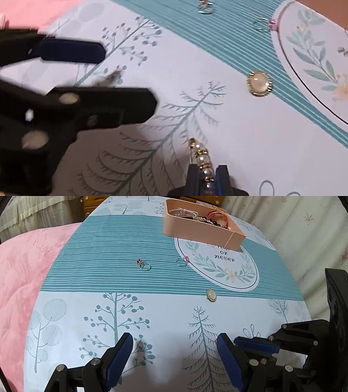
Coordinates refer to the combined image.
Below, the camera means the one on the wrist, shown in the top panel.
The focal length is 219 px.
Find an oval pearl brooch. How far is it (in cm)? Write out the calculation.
Location: (258, 83)
Edges: (255, 71), (263, 96)
Apparent size = sqrt((263 - 255)^2 + (96 - 71)^2) = 26 px
True size ≈ 2.0 cm
Distance from the camera = focal length * true size / apparent size = 219 * 2.0 / 26 = 16.8 cm
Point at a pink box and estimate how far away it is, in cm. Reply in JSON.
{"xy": [342, 12], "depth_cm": 18.2}
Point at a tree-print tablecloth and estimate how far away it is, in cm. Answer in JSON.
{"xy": [295, 154], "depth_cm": 13.5}
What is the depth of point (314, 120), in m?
0.15
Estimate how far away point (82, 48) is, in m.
0.14
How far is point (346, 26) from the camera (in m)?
0.19
